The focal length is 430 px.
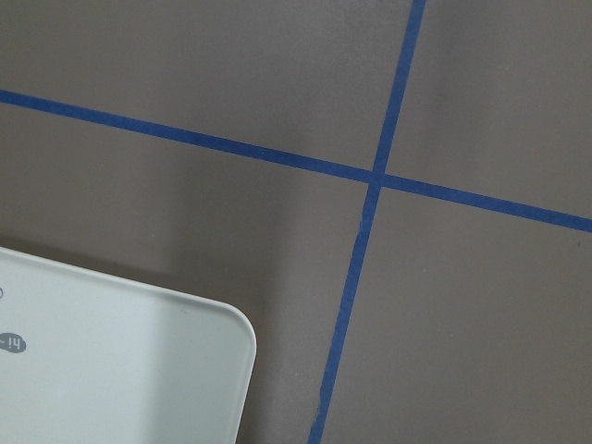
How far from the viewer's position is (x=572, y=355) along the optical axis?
0.34 m

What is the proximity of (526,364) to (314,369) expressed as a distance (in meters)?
0.17

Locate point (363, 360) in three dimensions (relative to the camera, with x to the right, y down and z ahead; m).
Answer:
(0.054, 0.114, 0.346)

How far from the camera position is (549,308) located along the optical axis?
13.27 inches

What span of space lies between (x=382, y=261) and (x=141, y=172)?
0.21 m

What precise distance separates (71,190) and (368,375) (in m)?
0.29

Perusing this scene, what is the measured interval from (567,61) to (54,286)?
1.468 feet

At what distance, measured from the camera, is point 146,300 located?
1.145 ft

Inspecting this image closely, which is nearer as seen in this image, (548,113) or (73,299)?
(548,113)

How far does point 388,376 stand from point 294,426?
8.8cm

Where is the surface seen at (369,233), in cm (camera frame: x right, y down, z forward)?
(5.9, 1.1, 34.1)

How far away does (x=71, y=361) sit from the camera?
1.165ft

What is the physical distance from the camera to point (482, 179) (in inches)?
13.20

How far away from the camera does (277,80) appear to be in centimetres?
34.0

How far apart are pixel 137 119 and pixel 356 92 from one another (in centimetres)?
17.8

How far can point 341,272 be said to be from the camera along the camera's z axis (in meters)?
0.34

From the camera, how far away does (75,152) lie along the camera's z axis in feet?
1.15

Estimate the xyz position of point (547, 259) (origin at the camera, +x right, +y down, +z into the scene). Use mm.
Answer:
(198, 31, 335)

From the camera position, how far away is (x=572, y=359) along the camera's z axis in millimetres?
338
